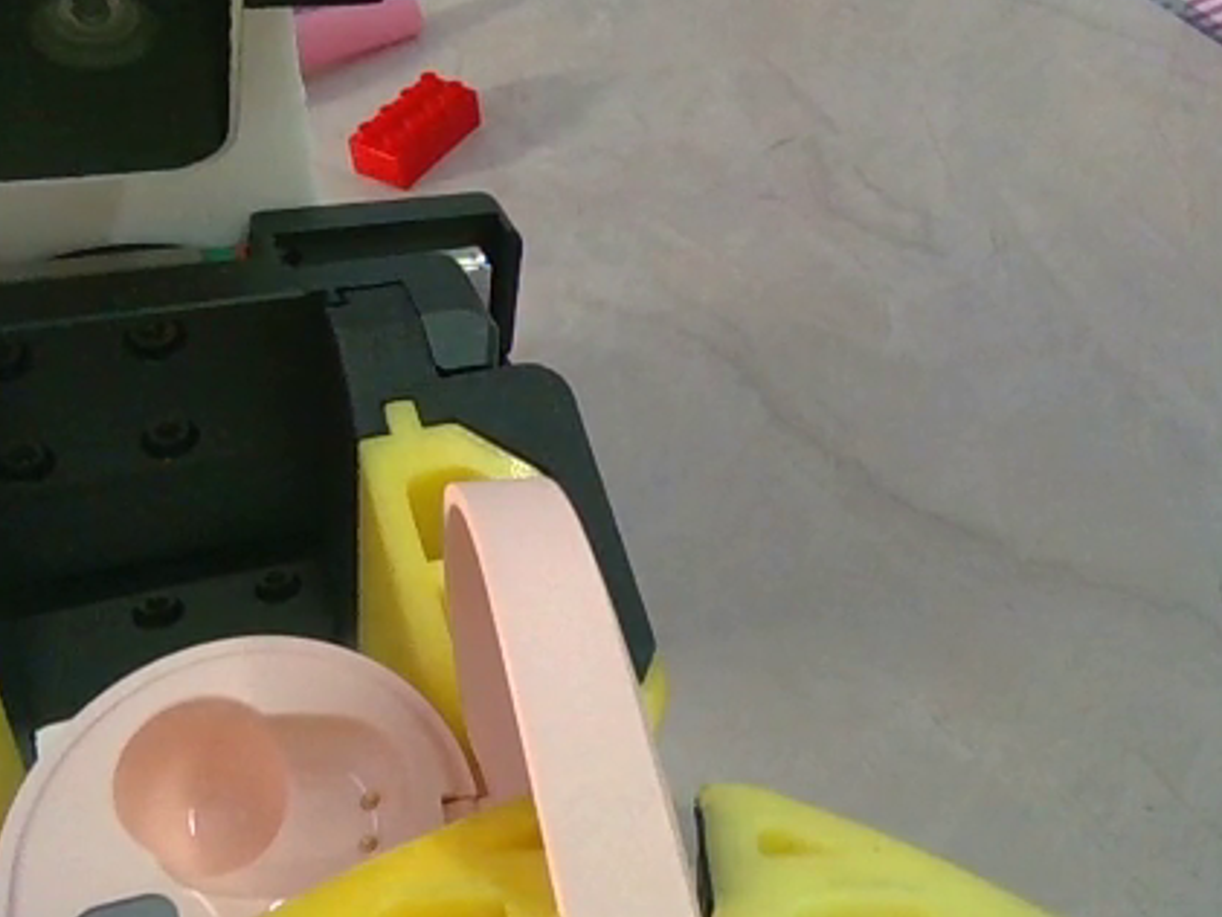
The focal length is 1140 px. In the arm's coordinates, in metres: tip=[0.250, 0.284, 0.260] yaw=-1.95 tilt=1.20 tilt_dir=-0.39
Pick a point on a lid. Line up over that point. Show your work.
Lid: at (561, 689)
Spot straight below the gripper: (657, 846)
Gap right in the image ≈ -0.006 m
Gap up in the image ≈ 0.000 m
Image right, in the arm's axes = (cos(yaw), sin(yaw)) = (cos(-1.95), sin(-1.95)) = (-0.370, -0.929)
Image up, in the arm's axes = (-sin(yaw), cos(yaw)) = (0.929, -0.370)
Move = gap right × image right + gap up × image up = -0.006 × (-0.370, -0.929) + 0.000 × (0.929, -0.370) = (0.002, 0.006) m
New position = tip + move = (0.250, 0.284) + (0.002, 0.006) = (0.252, 0.290) m
Length of the move = √(0.002² + 0.006²) = 0.006 m
Lined up to begin with (within 0.02 m)? 0.006 < 0.02, so yes
